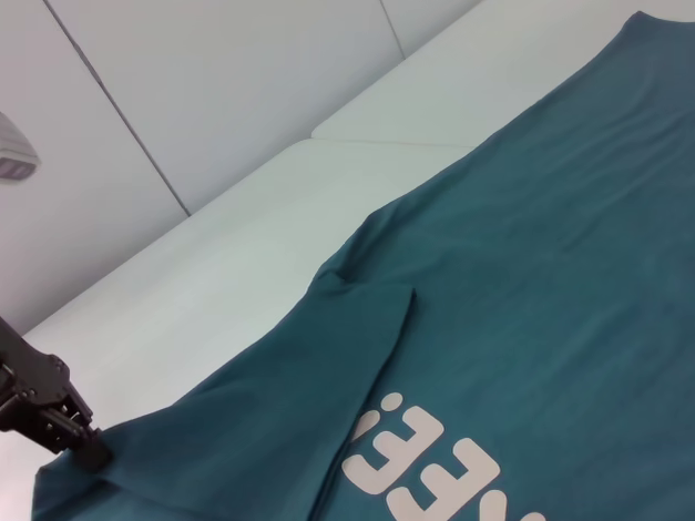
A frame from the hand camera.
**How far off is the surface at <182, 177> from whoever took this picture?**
The camera is separated from the surface at <182, 177> by 844 millimeters.

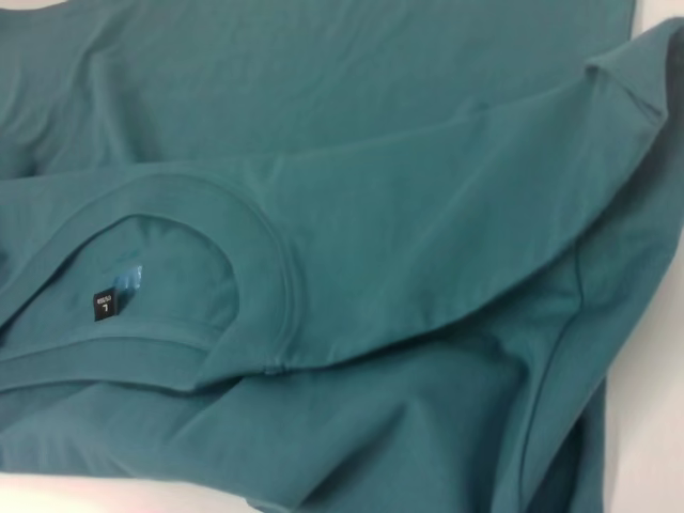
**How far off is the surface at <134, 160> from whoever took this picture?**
The camera is separated from the surface at <134, 160> by 407 millimeters.

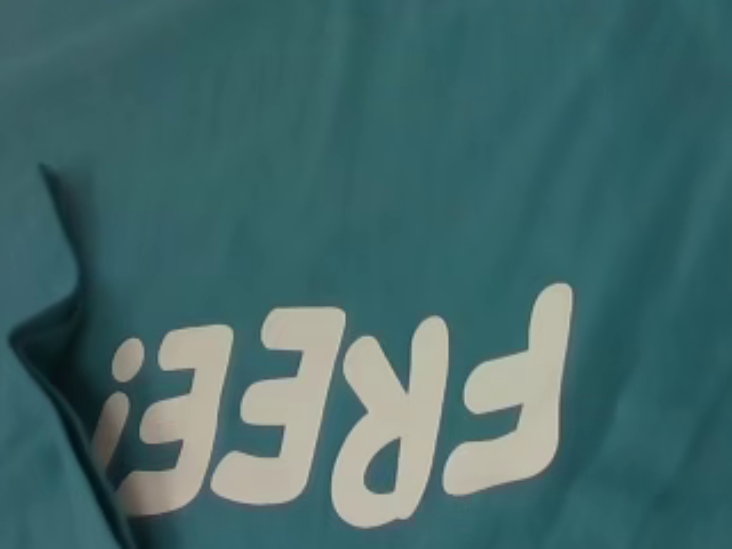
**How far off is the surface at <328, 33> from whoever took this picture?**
The camera is separated from the surface at <328, 33> by 409 millimeters.

